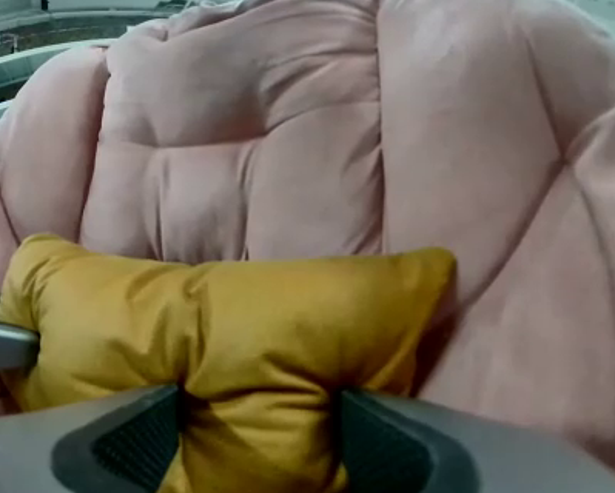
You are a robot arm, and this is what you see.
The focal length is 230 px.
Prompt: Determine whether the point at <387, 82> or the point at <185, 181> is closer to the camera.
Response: point at <387, 82>

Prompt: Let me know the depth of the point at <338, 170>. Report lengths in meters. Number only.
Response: 0.181

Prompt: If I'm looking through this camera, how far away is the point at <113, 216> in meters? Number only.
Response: 0.197

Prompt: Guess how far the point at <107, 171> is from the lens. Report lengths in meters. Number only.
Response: 0.206

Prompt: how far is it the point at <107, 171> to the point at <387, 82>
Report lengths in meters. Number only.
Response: 0.300

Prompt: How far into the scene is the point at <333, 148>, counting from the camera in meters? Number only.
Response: 0.187

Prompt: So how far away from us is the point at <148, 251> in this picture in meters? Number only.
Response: 0.205

